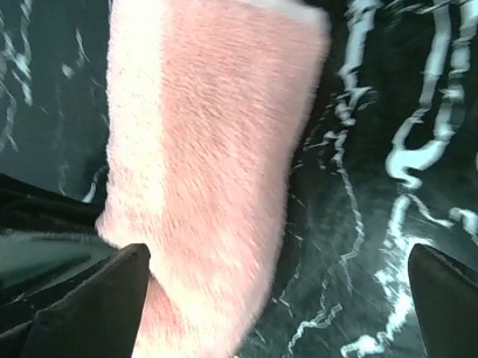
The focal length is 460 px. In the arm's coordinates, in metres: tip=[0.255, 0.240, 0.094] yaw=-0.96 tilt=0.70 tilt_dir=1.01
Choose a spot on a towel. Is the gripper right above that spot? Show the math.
Towel: pixel (216, 50)
Where the gripper would land: (332, 199)
Gap right in the image ≈ -0.030 m
Gap up in the image ≈ 0.066 m
Image right, in the arm's axes = (cos(yaw), sin(yaw)) = (cos(-0.96), sin(-0.96)) = (0.574, -0.819)
Image up, in the arm's axes = (-sin(yaw), cos(yaw)) = (0.819, 0.574)
Move = gap right × image right + gap up × image up = -0.030 × (0.574, -0.819) + 0.066 × (0.819, 0.574) = (0.037, 0.062) m
New position = tip + move = (0.255, 0.240) + (0.037, 0.062) = (0.292, 0.302) m
Distance to move = √(0.037² + 0.062²) = 0.072 m
Lined up (within 0.02 m)? 0.072 ≥ 0.02, so no
